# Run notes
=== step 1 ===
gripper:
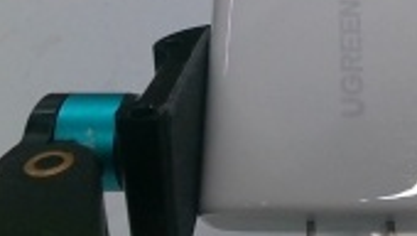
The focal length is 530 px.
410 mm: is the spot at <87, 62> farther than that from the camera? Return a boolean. false
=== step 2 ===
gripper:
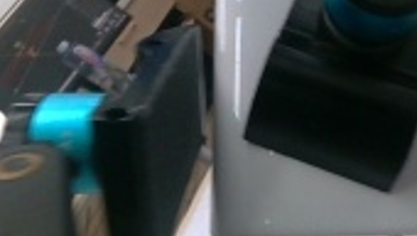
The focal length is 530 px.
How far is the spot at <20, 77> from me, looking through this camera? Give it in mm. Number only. 1763
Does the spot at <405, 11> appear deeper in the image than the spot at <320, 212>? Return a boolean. false
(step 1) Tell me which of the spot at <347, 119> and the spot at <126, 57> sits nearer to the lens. spot at <347, 119>
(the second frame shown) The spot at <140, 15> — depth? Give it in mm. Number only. 2661
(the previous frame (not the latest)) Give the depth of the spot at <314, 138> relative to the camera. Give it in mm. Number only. 73
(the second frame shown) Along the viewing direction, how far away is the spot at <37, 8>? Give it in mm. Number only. 1812
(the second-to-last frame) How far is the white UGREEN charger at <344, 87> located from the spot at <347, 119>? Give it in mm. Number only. 5
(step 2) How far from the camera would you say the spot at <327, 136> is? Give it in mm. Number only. 74
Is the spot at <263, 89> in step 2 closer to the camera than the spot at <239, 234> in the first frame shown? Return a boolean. true
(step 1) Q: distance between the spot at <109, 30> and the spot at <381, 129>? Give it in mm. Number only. 244
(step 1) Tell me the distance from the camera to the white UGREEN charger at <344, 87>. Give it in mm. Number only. 75
